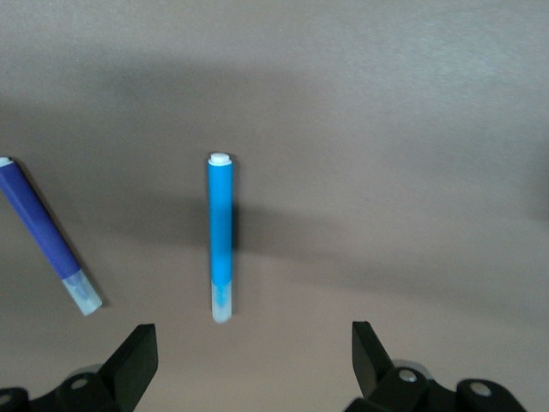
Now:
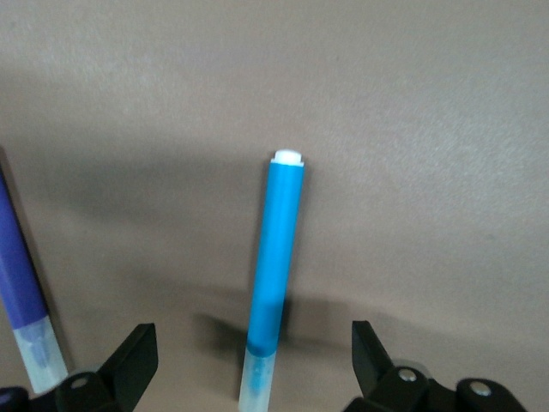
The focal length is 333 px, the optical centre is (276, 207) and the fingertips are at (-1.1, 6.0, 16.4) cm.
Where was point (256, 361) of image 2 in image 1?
[218, 288]
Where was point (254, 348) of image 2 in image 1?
[216, 282]
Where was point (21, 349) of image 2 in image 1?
[69, 291]
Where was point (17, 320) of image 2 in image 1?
[63, 274]
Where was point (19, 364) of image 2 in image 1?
[70, 298]
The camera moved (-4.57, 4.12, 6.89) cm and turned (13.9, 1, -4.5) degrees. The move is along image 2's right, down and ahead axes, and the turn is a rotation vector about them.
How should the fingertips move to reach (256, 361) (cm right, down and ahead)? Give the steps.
Same point in image 1: (218, 288)
Lens distortion: small
Without the rotation = (218, 288) rotated by (-13.9, -1, 4.5) degrees = (196, 375)
Shift in x = 196 - 256 = -60 px
Pixels from centre = 196 - 276 = -80 px
Depth = (focal length * move right - pixels from centre * move ahead) / shift = (333 * (-4.57) - (-80) * 6.89) / (-60) = (-1521.81 - (-551.2)) / (-60) = -970.61 / (-60) = 16.2 cm
Right of the camera = (x - centre x) * depth / focal length = (256 - 276) * 16.2 / 333 = -1.0 cm
Down from the camera = (y - centre y) * depth / focal length = (361 - 207) * 16.2 / 333 = 7.5 cm
Offset = (right, down, depth) - fingertips = (-1.0, 7.5, 16.2) - (-1.1, 6.0, 16.4) = (0.1, 1.5, -0.2) cm
Would closing now pinch that exact spot? maybe
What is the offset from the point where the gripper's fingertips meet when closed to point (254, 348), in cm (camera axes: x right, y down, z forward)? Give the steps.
Same point in image 1: (216, 282)
Lens distortion: small
Without the rotation = (216, 282) rotated by (-13.9, -1, 4.5) degrees = (195, 368)
Shift in x = 195 - 254 = -59 px
Pixels from centre = 195 - 276 = -81 px
Depth = (focal length * move right - pixels from centre * move ahead) / shift = (333 * (-4.57) - (-81) * 6.89) / (-59) = (-1521.81 - (-558.09)) / (-59) = -963.72 / (-59) = 16.3 cm
Right of the camera = (x - centre x) * depth / focal length = (254 - 276) * 16.3 / 333 = -1.1 cm
Down from the camera = (y - centre y) * depth / focal length = (348 - 207) * 16.3 / 333 = 6.9 cm
Offset = (right, down, depth) - fingertips = (-1.1, 6.9, 16.3) - (-1.1, 6.0, 16.4) = (0.0, 0.9, -0.1) cm
Would closing now pinch that exact spot? yes
